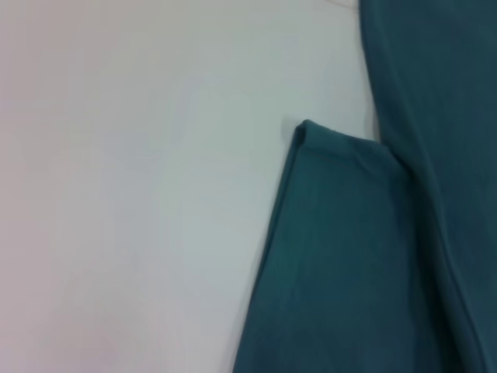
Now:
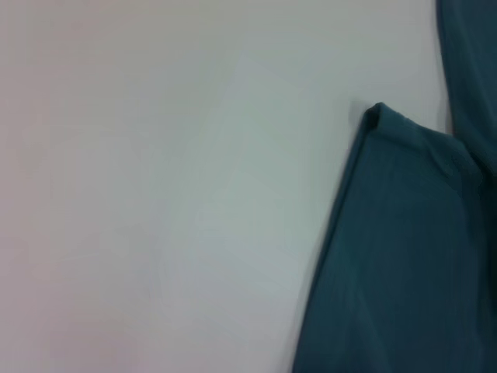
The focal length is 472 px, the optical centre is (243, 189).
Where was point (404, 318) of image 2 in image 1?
[336, 309]
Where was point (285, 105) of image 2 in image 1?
[221, 131]
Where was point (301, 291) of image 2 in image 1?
[242, 296]
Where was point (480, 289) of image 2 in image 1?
[408, 276]
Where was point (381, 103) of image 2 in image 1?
[307, 120]
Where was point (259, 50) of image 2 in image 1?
[195, 83]
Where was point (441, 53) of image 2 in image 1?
[368, 64]
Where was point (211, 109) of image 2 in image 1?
[153, 143]
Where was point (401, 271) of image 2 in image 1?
[333, 268]
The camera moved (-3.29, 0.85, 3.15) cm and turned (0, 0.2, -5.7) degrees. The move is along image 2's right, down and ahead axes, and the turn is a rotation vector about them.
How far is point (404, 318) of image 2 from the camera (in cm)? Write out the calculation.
In image 1: (336, 309)
Lens distortion: small
With the camera's turn undone = (336, 309) rotated by (0, -0.2, 5.7) degrees = (322, 317)
Parallax in x = 322 - 404 = -82 px
Pixels from centre = 322 - 243 = 79 px
Depth = (focal length · move right - pixels from centre · move ahead) / parallax = (472 · (-3.29) - 79 · 3.15) / (-82) = (-1552.88 - 248.85) / (-82) = -1801.73 / (-82) = 22.0 cm
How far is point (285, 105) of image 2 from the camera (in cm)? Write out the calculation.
In image 1: (221, 131)
Lens distortion: small
With the camera's turn undone = (221, 131) rotated by (0, -0.2, 5.7) degrees = (225, 129)
Parallax in x = 225 - 285 = -60 px
Pixels from centre = 225 - 243 = -18 px
Depth = (focal length · move right - pixels from centre · move ahead) / parallax = (472 · (-3.29) - (-18) · 3.15) / (-60) = (-1552.88 - (-56.7)) / (-60) = -1496.18 / (-60) = 24.9 cm
